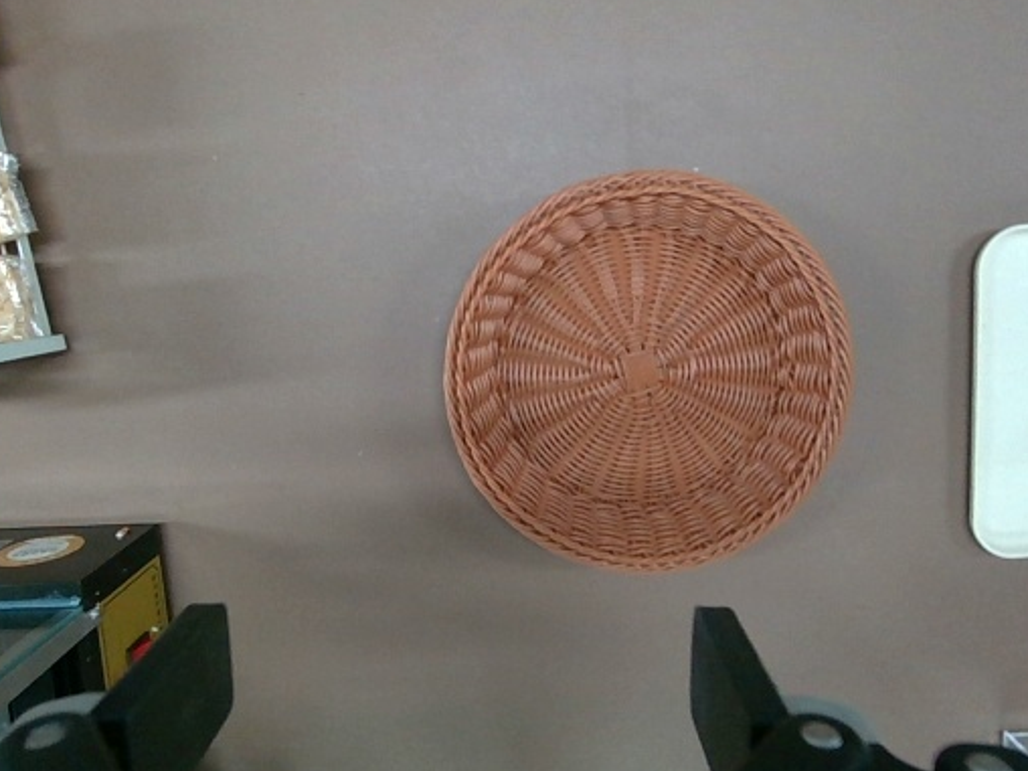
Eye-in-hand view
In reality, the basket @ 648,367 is 29 cm wide.
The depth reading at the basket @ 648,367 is 60 cm.
